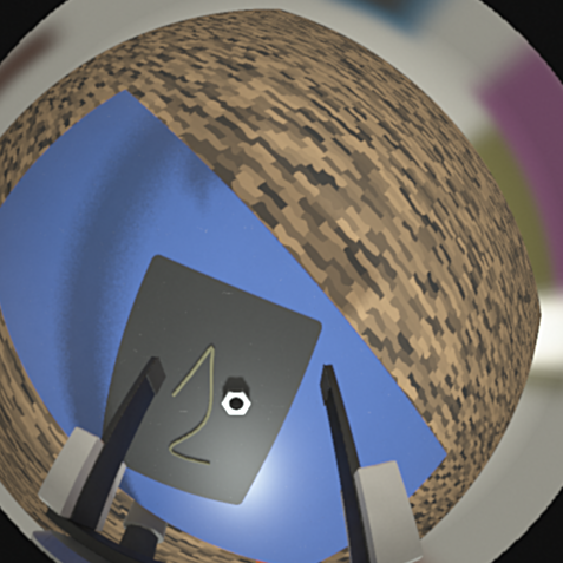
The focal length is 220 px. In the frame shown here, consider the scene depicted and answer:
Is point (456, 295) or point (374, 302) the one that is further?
point (456, 295)

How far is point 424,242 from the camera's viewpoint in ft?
4.78

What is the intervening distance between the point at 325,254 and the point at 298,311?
100.1cm

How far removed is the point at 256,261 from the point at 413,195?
5.950 ft

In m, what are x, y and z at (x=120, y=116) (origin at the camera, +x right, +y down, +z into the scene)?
(-0.333, -0.353, 0.277)

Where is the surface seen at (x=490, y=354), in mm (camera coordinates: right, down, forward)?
(2369, 801, 1567)

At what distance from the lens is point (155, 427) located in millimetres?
229

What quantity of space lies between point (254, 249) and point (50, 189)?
1.467ft

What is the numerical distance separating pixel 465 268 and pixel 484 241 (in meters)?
0.73

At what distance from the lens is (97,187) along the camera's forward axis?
25.5cm

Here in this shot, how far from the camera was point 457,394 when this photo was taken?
138.2 centimetres

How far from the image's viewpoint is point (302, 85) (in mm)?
1481

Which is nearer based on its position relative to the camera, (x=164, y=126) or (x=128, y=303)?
(x=128, y=303)

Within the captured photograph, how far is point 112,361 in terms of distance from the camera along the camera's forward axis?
23.1 centimetres

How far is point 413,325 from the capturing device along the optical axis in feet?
4.37

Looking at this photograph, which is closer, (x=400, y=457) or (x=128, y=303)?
(x=128, y=303)

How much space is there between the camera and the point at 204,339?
266 mm
